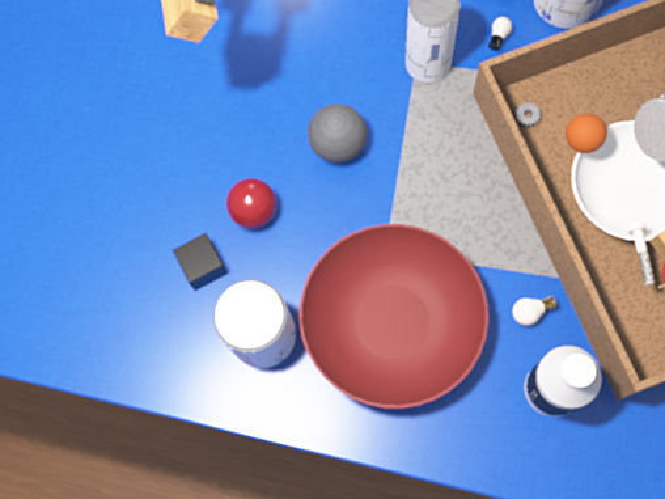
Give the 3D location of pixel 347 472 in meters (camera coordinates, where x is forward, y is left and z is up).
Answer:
(1.718, -0.028, -0.422)

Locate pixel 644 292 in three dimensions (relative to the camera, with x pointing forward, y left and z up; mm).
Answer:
(986, -335, -46)

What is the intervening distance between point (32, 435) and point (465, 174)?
3.723ft

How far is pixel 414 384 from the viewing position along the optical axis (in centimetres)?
95.6

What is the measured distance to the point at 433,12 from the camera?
0.946 m

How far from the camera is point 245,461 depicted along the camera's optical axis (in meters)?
1.733

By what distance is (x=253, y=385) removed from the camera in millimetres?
982

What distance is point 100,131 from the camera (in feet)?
3.532

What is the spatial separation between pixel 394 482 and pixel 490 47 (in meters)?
0.931

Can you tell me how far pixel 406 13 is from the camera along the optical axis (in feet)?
3.606

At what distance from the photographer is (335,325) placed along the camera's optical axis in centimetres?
98.6

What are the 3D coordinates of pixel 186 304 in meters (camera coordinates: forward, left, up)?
(1.011, 0.164, -0.062)

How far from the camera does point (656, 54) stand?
106.3 cm

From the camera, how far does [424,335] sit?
984 millimetres

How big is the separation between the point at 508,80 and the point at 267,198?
1.018 feet
